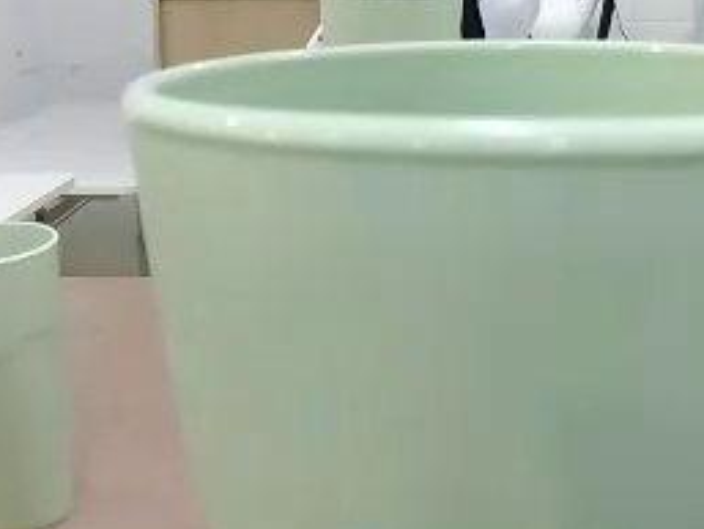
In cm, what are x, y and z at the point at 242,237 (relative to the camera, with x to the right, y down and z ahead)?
(-0.8, -0.2, 7.3)

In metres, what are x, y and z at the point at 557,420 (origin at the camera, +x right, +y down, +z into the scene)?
(0.015, 0.011, 0.069)

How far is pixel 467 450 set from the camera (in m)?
0.072

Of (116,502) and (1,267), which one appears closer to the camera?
(1,267)

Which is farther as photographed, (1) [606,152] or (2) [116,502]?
(2) [116,502]

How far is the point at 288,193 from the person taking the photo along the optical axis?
0.225 feet

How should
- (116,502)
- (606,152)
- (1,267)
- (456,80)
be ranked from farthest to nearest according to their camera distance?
(116,502)
(1,267)
(456,80)
(606,152)

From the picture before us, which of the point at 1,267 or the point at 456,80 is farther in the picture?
the point at 1,267

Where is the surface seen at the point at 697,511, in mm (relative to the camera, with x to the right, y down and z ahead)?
(27, 20, 73)

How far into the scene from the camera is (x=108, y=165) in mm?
2148

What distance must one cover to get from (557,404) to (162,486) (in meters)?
0.546

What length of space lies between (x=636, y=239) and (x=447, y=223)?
13 mm

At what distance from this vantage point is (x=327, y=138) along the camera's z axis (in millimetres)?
66

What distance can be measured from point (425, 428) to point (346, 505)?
0.011 m

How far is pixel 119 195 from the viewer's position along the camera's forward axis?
1963 millimetres

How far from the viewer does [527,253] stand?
0.212ft

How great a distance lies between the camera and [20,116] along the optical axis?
10.486 ft

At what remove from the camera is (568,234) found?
0.064 metres

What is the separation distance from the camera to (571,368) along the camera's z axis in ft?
0.222

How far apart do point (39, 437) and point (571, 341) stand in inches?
19.78

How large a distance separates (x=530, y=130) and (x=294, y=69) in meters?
0.060

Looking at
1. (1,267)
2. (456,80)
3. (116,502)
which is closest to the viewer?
(456,80)

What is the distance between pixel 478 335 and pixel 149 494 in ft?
1.775
